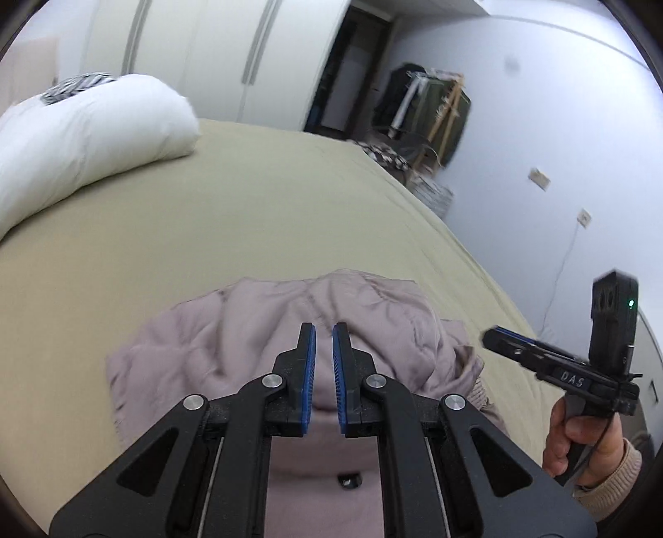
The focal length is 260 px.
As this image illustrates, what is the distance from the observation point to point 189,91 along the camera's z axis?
1.277 meters

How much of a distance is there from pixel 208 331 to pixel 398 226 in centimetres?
62.7

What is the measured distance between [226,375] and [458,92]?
2.319 m

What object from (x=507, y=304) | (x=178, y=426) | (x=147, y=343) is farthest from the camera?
(x=507, y=304)

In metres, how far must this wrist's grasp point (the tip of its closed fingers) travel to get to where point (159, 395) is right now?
0.171

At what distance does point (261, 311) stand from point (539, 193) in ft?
5.990

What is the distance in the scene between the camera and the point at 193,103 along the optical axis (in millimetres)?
1348

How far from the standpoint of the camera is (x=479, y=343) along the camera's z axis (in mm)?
440

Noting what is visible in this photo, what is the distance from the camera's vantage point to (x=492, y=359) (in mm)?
389

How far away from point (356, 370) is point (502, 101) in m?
2.258

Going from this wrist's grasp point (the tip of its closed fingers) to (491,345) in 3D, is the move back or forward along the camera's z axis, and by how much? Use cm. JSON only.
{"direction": "forward", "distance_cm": 5.3}

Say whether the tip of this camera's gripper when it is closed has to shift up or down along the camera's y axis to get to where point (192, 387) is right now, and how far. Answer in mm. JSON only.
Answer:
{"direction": "down", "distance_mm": 70}

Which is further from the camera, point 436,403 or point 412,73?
point 412,73

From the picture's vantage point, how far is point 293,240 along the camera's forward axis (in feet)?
1.711

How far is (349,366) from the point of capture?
8.7 centimetres

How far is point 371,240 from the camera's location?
617 millimetres

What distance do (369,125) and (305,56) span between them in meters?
1.394

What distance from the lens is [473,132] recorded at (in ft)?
5.376

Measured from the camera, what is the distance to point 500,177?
4.820ft

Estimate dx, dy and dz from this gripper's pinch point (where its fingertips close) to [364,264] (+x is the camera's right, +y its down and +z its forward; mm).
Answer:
(84, -39, 407)

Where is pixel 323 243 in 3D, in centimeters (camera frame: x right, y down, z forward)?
(-0.5, -4.7, 54.5)

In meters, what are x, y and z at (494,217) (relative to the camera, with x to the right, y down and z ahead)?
(1.239, -0.359, 1.555)

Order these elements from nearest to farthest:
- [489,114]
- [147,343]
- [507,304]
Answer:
[147,343] → [507,304] → [489,114]

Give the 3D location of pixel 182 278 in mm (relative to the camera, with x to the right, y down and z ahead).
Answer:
(-227, 19, 362)

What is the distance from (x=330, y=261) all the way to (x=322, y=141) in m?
0.946

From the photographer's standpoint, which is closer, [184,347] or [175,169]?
[184,347]

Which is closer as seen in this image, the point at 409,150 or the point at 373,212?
the point at 373,212
